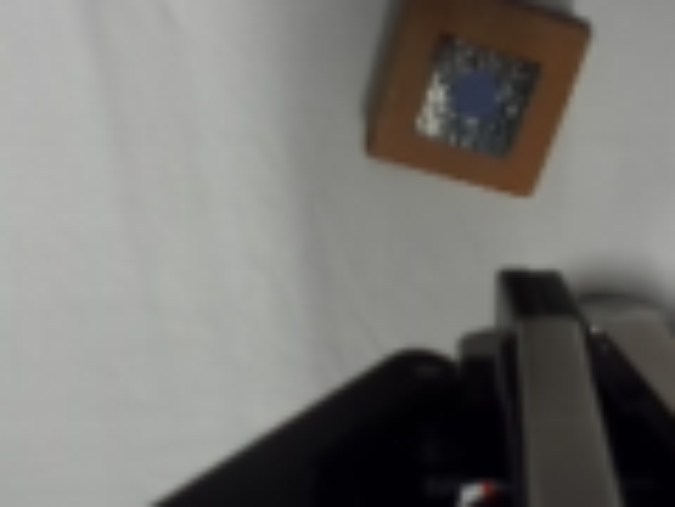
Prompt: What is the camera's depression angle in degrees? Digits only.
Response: 66

